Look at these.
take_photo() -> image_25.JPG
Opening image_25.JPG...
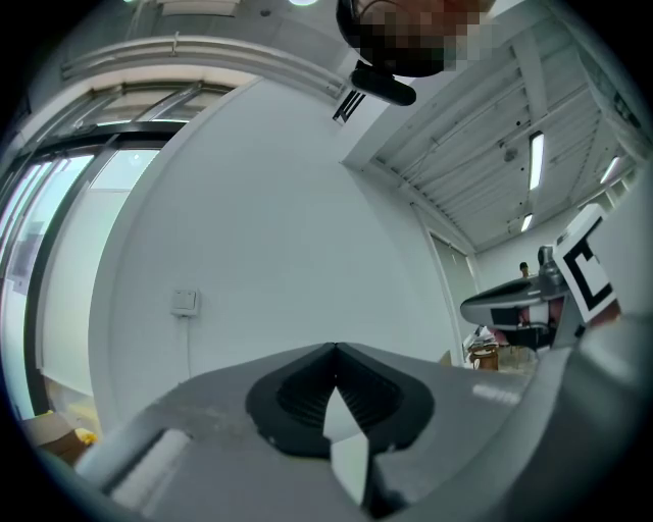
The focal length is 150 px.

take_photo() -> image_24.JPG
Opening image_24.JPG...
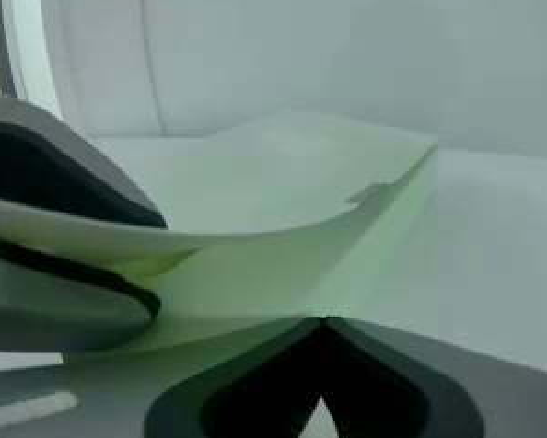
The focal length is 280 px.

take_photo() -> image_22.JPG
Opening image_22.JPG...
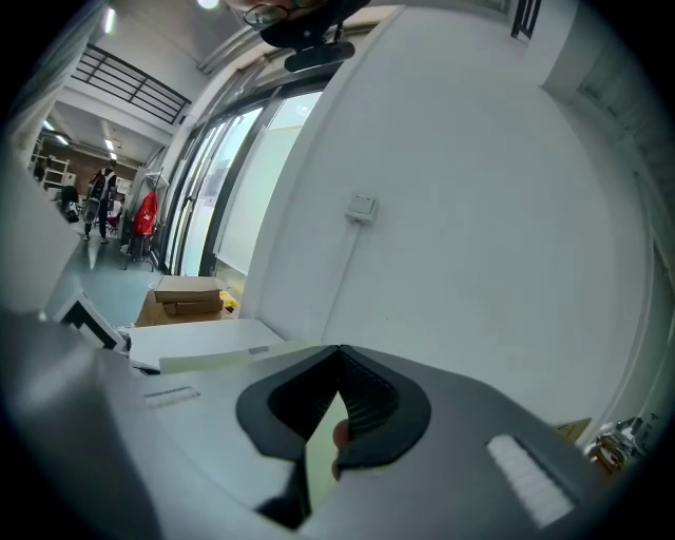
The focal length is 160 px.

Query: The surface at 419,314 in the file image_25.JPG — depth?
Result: 959 millimeters
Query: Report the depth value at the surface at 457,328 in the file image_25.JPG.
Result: 1191 millimeters
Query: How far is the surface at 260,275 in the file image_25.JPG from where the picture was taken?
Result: 533 millimeters
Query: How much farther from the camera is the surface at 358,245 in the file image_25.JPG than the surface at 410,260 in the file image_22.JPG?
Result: 433 millimeters
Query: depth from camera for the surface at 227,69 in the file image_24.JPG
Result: 551 millimeters
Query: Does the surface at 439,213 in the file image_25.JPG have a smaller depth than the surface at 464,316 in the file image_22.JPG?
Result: No
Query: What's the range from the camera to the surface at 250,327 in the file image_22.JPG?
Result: 514 millimeters
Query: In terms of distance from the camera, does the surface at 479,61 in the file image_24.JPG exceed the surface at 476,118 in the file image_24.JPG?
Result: No
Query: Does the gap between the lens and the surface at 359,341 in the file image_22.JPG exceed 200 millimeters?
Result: Yes
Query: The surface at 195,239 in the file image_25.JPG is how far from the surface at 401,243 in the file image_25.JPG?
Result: 1270 millimeters
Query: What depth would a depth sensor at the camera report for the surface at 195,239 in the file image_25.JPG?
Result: 444 millimeters
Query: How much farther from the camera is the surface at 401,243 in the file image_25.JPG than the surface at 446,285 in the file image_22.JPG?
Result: 756 millimeters
